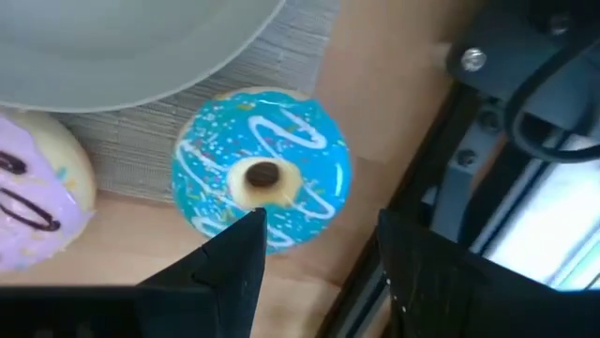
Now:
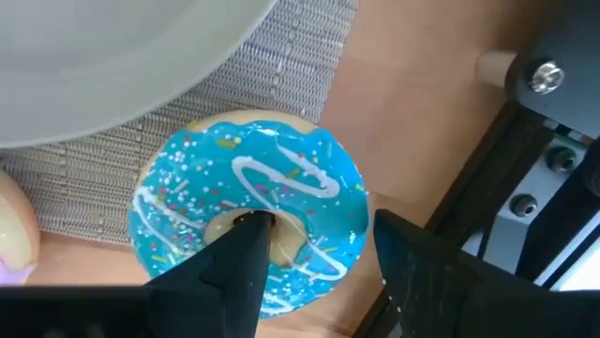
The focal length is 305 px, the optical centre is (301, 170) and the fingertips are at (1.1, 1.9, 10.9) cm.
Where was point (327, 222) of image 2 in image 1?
[317, 168]
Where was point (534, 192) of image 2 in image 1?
[473, 147]
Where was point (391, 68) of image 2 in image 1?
[365, 55]
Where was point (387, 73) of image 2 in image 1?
[362, 59]
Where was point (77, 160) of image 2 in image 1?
[127, 129]
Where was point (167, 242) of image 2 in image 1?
[200, 183]
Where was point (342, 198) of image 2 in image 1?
[328, 150]
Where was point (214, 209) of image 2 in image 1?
[235, 156]
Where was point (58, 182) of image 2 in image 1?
[112, 148]
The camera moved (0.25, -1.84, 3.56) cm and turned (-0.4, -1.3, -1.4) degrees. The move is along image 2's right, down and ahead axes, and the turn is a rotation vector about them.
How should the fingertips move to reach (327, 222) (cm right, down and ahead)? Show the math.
Same point in image 1: (317, 168)
Lens distortion: small
Without the rotation = (317, 168) rotated by (0.4, 1.3, 1.4) degrees = (324, 166)
Shift in y = 166 - 222 = -56 px
Pixels from centre = 166 - 170 = -4 px
Depth = (focal length · move down - pixels from centre · move ahead) / shift = (305 · (-1.84) - (-4) · 3.56) / (-56) = (-561.2 - (-14.24)) / (-56) = -546.96 / (-56) = 9.8 cm
Right of the camera = (x - centre x) · depth / focal length = (327 - 301) · 9.8 / 305 = 0.8 cm
Down from the camera = (y - centre y) · depth / focal length = (222 - 170) · 9.8 / 305 = 1.7 cm
Offset = (right, down, depth) - fingertips = (0.8, 1.7, 9.8) - (1.1, 1.9, 10.9) = (-0.3, -0.2, -1.1) cm
Between the fingers? yes
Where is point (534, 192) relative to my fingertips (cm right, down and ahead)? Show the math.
Same point in image 1: (473, 147)
Lens distortion: small
Without the rotation = (473, 147) rotated by (0.4, 1.3, 1.4) degrees = (483, 149)
Shift in x = 483 - 534 = -51 px
Pixels from centre = 483 - 301 = 182 px
Depth = (focal length · move right - pixels from centre · move ahead) / shift = (305 · 0.25 - 182 · 3.56) / (-51) = (76.25 - 647.92) / (-51) = -571.67 / (-51) = 11.2 cm
Right of the camera = (x - centre x) · depth / focal length = (534 - 301) · 11.2 / 305 = 8.6 cm
Down from the camera = (y - centre y) · depth / focal length = (192 - 170) · 11.2 / 305 = 0.8 cm
Offset = (right, down, depth) - fingertips = (8.6, 0.8, 11.2) - (1.1, 1.9, 10.9) = (7.5, -1.1, 0.3) cm
Between the fingers? no
